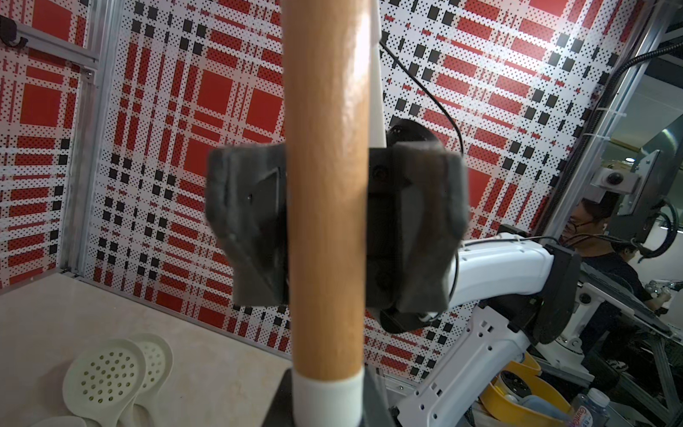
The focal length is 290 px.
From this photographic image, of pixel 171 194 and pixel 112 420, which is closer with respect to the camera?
pixel 112 420

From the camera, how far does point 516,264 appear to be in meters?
0.34

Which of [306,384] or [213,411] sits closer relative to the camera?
[306,384]

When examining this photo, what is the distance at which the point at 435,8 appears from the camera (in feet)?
1.93

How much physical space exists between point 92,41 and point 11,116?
205mm

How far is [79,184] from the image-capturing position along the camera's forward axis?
0.63 metres

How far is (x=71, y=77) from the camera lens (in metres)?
0.56

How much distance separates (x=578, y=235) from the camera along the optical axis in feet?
2.28

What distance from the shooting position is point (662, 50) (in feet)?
1.83

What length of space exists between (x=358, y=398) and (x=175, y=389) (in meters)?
0.56

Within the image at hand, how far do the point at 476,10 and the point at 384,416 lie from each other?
2.333 feet

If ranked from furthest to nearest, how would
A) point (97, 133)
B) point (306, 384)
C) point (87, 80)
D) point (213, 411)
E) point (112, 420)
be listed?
point (97, 133), point (87, 80), point (213, 411), point (112, 420), point (306, 384)

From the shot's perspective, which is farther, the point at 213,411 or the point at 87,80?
the point at 87,80

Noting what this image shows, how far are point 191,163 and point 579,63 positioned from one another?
2.744 feet

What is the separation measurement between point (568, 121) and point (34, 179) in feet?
3.62

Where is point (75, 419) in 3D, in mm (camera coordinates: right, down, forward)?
(-355, 257, 357)

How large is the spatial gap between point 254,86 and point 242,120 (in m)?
0.07

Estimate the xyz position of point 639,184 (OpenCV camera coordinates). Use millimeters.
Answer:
(549, -50, 568)

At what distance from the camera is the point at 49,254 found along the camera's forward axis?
2.058 ft

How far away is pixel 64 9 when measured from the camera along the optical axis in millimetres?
512

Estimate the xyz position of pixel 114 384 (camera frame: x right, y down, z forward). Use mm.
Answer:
(-349, 245, 415)

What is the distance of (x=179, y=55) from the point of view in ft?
1.99

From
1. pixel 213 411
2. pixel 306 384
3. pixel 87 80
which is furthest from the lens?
pixel 87 80
